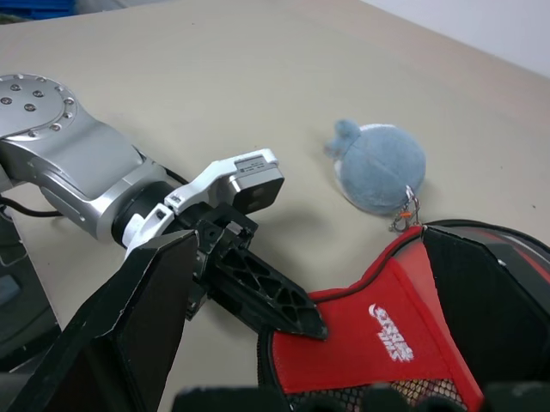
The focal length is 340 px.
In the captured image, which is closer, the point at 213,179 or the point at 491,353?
the point at 491,353

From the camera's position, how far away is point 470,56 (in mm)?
563

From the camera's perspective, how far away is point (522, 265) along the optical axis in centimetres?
6.9

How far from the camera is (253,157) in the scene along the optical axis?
0.22 metres

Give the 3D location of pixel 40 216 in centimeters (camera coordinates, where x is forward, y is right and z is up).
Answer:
(27.0, -18.5, -0.8)

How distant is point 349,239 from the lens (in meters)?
0.28

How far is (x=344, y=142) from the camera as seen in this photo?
0.934 feet

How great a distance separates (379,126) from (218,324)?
202 mm

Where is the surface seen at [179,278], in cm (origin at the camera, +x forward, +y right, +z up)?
(8.5, -2.3, -1.8)

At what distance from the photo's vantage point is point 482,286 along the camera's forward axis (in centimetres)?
7.4

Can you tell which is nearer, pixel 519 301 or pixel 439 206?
pixel 519 301

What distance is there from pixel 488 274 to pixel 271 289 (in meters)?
0.12

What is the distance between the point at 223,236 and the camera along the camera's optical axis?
0.586 feet

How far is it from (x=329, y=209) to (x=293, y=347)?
143 millimetres

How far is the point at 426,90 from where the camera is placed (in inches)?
18.15

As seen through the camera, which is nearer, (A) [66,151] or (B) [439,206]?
(A) [66,151]

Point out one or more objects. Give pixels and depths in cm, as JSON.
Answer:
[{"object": "pale plush charm", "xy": [377, 168], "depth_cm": 27.6}]
